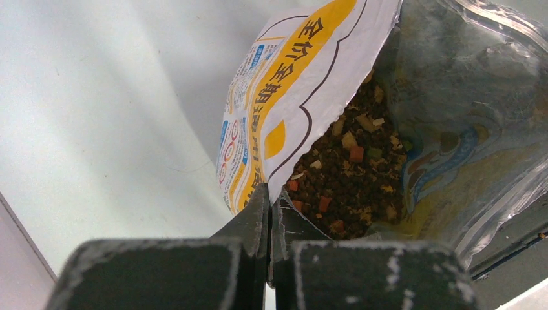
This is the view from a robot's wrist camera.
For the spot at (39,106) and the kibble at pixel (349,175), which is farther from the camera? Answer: The spot at (39,106).
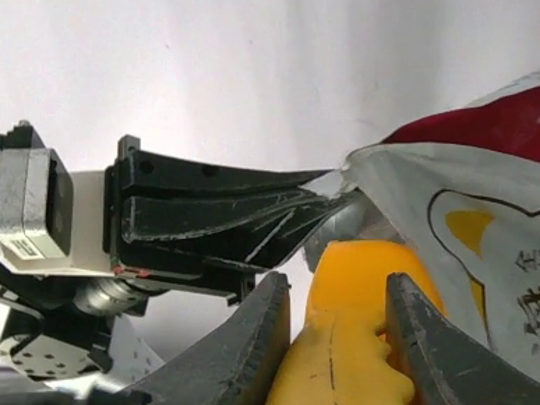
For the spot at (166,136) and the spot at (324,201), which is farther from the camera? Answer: The spot at (166,136).
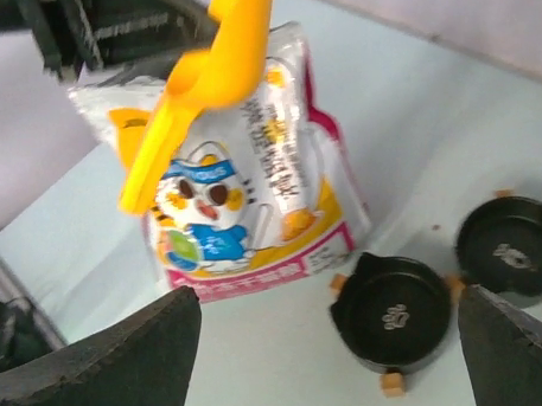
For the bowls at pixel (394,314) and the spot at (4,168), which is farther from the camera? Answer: The spot at (4,168).
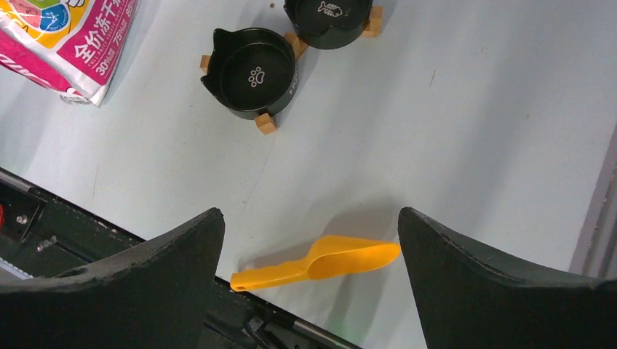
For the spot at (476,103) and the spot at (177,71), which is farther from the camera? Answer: The spot at (177,71).
